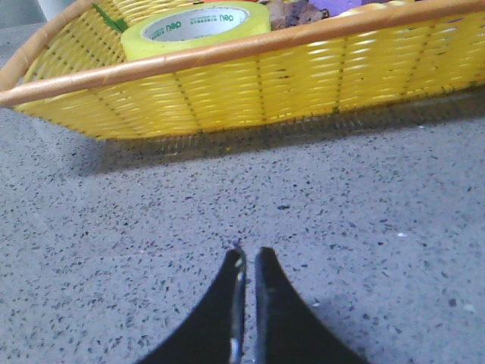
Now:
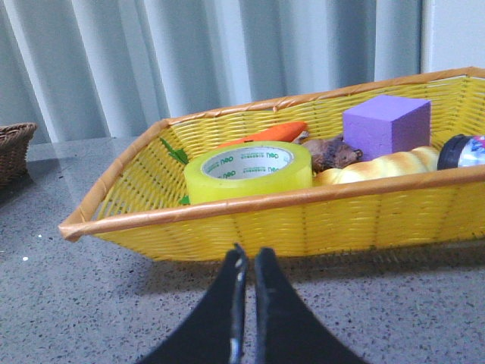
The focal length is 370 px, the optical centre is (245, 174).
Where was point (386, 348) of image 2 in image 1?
[345, 204]
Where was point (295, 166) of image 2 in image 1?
[251, 23]
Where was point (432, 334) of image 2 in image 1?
[393, 188]
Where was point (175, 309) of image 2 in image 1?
[123, 187]
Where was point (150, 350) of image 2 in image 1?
[97, 227]
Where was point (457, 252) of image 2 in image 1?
[424, 110]
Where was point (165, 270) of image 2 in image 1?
[112, 150]
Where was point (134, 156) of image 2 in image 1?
[63, 26]
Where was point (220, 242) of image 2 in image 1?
[168, 113]
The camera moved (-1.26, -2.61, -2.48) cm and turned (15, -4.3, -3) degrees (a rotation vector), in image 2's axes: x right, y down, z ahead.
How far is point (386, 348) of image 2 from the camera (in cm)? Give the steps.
Match in image 1: (345, 204)
Lens distortion: small
With the camera's turn undone = (345, 204) rotated by (-15, 4.3, 3) degrees = (378, 315)
Disparity in y = 315 − 348 = -33 px
Pixels from centre = 315 − 174 = 141 px
Depth = (focal length × move down − pixels from centre × move ahead) / disparity = (370 × (-2.61) − 141 × (-2.48)) / (-33) = (-965.7 − (-349.68)) / (-33) = -616.02 / (-33) = 18.7 cm
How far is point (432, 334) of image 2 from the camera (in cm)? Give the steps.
Match in image 1: (393, 188)
Lens distortion: small
With the camera's turn undone = (393, 188) rotated by (-15, 4.3, 3) degrees = (431, 300)
Disparity in y = 300 − 334 = -34 px
Pixels from centre = 300 − 174 = 126 px
Depth = (focal length × move down − pixels from centre × move ahead) / disparity = (370 × (-2.61) − 126 × (-2.48)) / (-34) = (-965.7 − (-312.48)) / (-34) = -653.22 / (-34) = 19.2 cm
